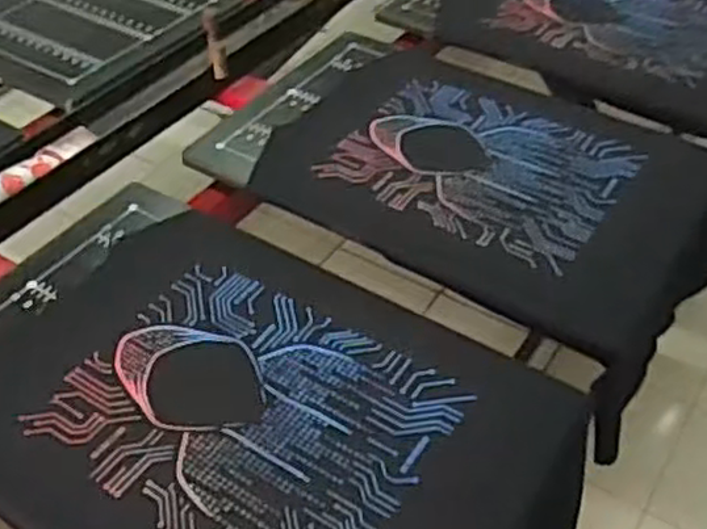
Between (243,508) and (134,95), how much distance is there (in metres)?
0.69

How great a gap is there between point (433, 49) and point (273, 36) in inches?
11.09

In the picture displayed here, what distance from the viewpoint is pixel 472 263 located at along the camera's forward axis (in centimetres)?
103.9

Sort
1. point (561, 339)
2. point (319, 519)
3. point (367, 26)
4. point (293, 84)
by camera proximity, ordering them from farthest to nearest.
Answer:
point (367, 26), point (293, 84), point (561, 339), point (319, 519)

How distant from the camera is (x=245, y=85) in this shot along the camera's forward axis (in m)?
1.28

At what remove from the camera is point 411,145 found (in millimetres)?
1203

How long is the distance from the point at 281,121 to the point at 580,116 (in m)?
0.42

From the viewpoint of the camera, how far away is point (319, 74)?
133.4 cm

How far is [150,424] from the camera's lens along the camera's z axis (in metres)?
0.83

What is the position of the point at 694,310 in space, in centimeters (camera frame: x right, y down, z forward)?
(87.2, 11.7, 228.9)

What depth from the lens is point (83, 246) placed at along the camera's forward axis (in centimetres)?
102.4

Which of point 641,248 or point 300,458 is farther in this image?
point 641,248

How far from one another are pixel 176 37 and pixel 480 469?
2.869 feet

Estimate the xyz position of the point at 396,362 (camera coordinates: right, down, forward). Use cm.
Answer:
(4.3, 10.1, 90.4)

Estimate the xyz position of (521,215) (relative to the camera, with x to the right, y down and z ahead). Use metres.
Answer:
(0.205, -0.060, 1.085)

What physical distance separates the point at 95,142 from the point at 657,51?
34.82 inches

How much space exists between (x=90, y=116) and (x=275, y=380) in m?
0.54

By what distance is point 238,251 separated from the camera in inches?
41.73

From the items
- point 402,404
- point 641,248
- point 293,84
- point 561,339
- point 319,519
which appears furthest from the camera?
point 293,84

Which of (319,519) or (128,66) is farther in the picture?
(128,66)

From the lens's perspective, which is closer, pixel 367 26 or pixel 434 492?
pixel 434 492

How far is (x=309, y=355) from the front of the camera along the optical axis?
902 mm

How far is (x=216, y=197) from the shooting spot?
3.662ft
